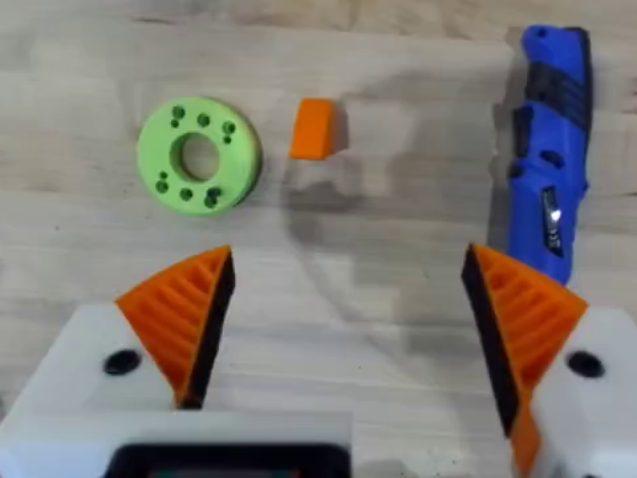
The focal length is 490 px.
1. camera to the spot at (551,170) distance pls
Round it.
32 centimetres.
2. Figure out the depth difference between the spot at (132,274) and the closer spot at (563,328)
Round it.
29 centimetres.
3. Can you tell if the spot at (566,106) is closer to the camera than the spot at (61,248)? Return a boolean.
True
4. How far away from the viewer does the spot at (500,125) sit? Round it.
36 centimetres.
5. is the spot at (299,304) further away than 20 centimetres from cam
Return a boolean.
True
